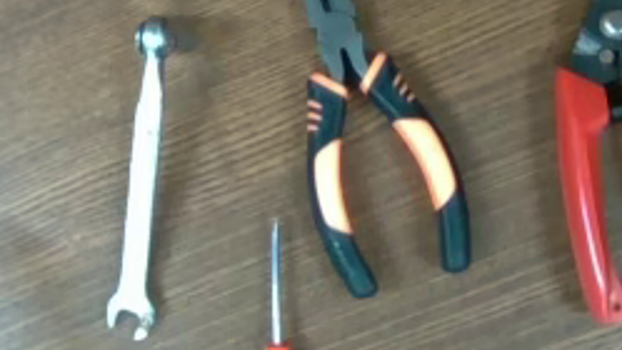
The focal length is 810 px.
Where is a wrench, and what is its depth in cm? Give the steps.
Position in the image: (153, 41)
Endpoints: (132, 313), (151, 19)
Size in pixels = √((151 - 132)² + (313 - 19)²) = 295 px
Physical size ≈ 11.9 cm
Depth = focal length · physical size / size in pixels = 810 · 11.9 / 295 = 32.7 cm
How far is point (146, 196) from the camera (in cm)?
33.1
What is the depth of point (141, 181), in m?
0.33
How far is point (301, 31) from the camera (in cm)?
34.8
